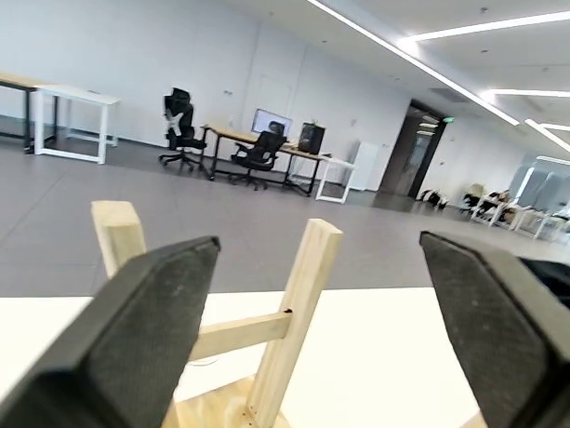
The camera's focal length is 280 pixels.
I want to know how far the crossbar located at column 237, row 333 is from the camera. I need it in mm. approx. 200 millimetres
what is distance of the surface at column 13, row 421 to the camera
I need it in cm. approx. 4.0 centimetres
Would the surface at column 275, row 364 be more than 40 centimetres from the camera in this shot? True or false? false
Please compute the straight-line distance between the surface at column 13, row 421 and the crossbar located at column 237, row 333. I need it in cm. approx. 17.0 centimetres
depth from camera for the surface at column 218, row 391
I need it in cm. approx. 28.9 centimetres
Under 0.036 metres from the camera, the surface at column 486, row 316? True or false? false
